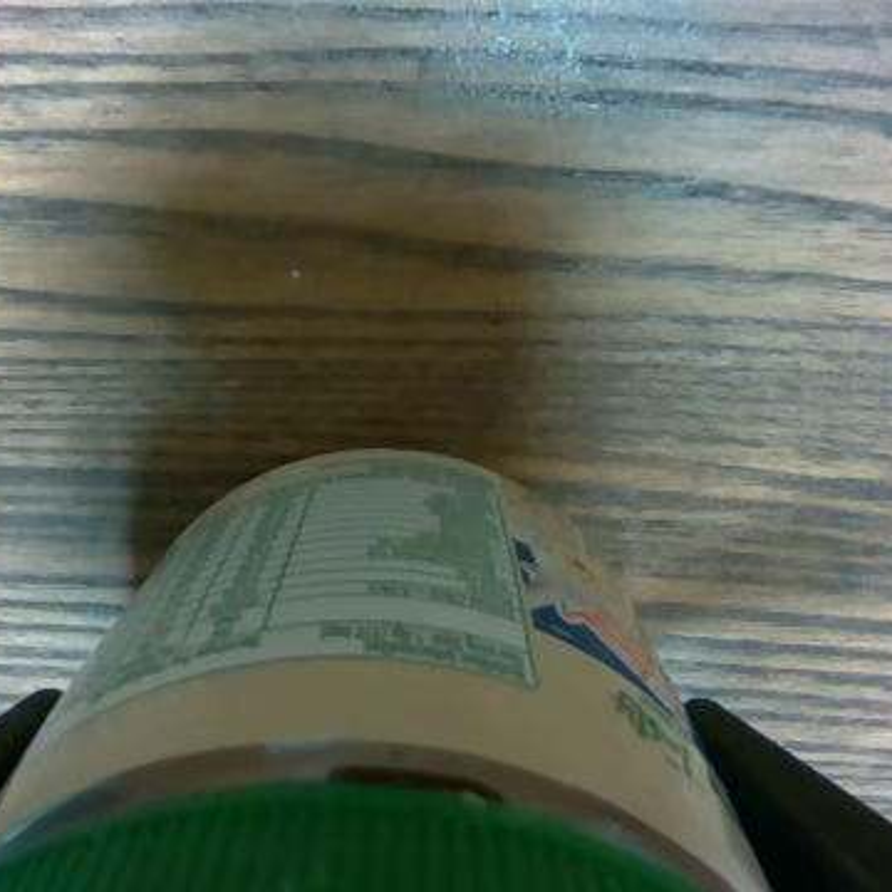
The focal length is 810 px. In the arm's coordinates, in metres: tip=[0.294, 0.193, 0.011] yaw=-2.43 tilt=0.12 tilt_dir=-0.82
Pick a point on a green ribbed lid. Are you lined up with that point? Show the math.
Green ribbed lid: at (301, 838)
Going straight down, the gripper lands at: (396, 652)
Offset right in the picture ≈ -0.006 m
Offset up in the picture ≈ 0.024 m, after correcting for the viewing angle (in raw pixels, the point is below the landing spot)
Picture right, in the arm's axes = (cos(yaw), sin(yaw)) = (cos(-2.43), sin(-2.43)) = (-0.757, -0.653)
Picture up, in the arm's axes = (-sin(yaw), cos(yaw)) = (0.653, -0.757)
Move = offset right · picture right + offset up · picture up = -0.006 · (-0.757, -0.653) + 0.024 · (0.653, -0.757) = (0.020, -0.014) m
New position = tip + move = (0.294, 0.193) + (0.020, -0.014) = (0.314, 0.179) m
Length of the move = √(0.020² + (-0.014)²) = 0.024 m
Lined up (within 0.02 m)? 0.024 ≥ 0.02, so no
